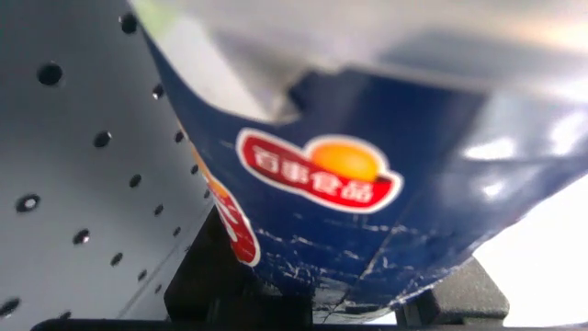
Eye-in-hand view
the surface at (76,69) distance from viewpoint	7.5 cm
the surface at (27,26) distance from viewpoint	6.3 cm
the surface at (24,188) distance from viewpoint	7.6 cm
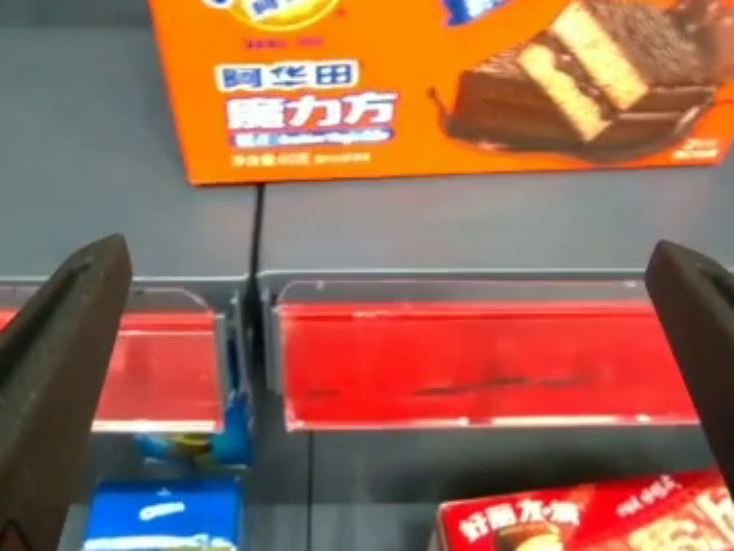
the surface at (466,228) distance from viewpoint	21.3 cm
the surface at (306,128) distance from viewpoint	20.7 cm
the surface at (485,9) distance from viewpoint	18.4 cm
